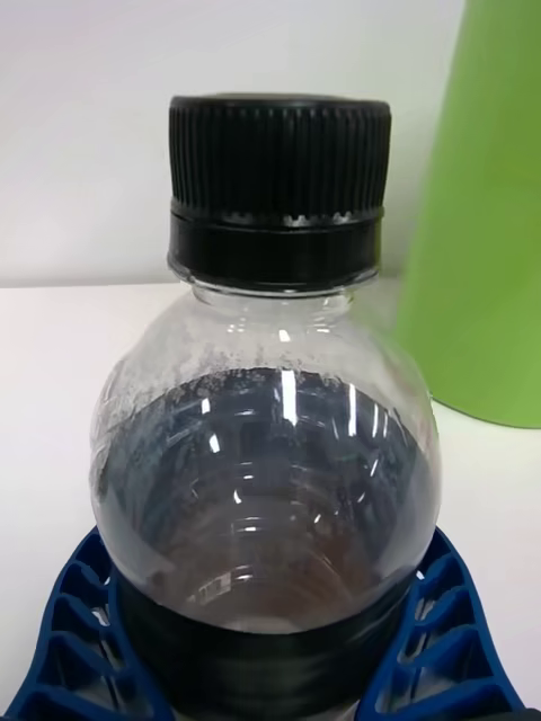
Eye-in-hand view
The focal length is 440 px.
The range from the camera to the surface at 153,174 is 37 cm.
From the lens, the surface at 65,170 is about 36 cm away.
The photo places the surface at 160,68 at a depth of 33 cm.
